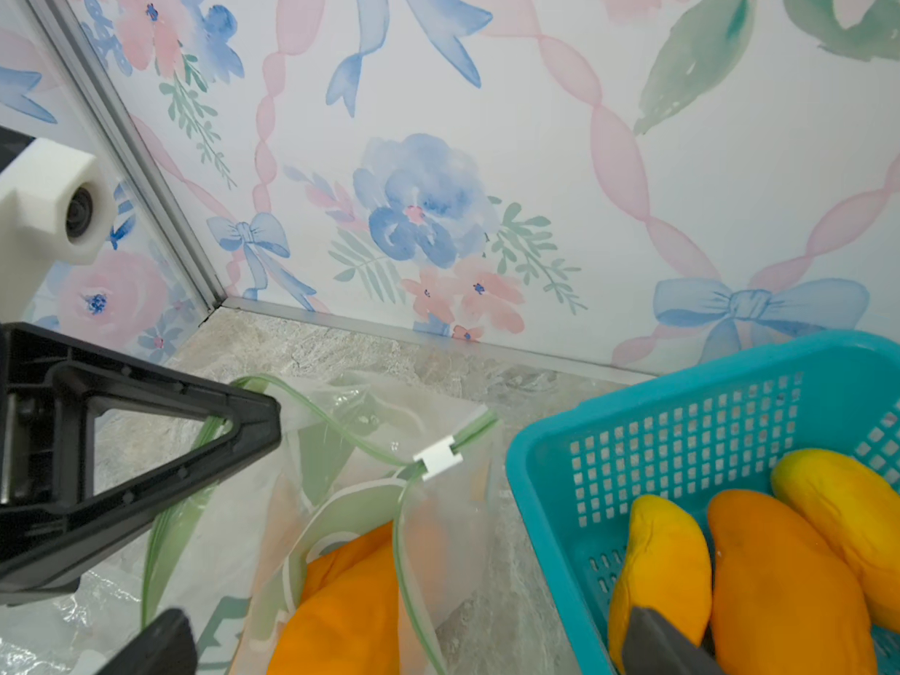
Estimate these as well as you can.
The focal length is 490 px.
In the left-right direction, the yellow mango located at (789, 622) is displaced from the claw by 21 cm to the right.
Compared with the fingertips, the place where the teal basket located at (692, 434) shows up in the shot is higher.
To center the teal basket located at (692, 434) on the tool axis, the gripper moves 20 cm to the right and 12 cm down.
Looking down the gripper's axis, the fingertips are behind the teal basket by 23 cm.
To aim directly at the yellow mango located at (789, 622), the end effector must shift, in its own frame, down.
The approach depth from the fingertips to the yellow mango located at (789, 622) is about 12 cm.
